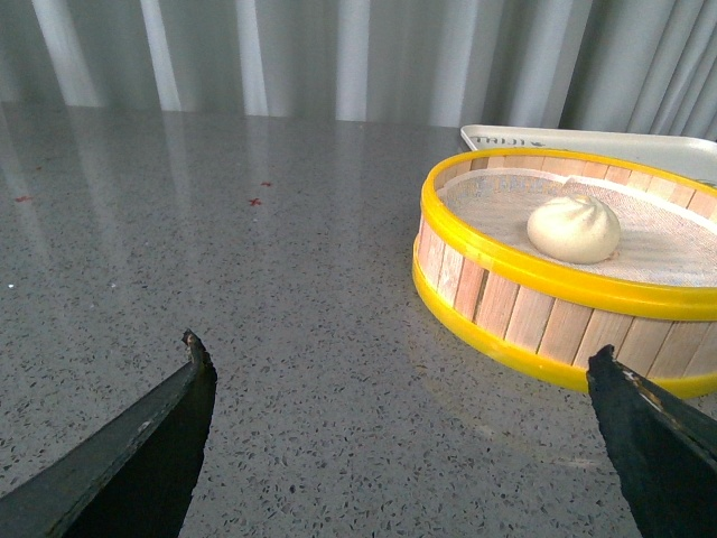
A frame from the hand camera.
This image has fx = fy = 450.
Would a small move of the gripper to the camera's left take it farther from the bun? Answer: yes
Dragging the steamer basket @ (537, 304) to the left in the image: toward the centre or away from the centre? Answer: toward the centre
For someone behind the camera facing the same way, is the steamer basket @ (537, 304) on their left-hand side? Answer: no
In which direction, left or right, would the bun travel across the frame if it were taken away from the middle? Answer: right
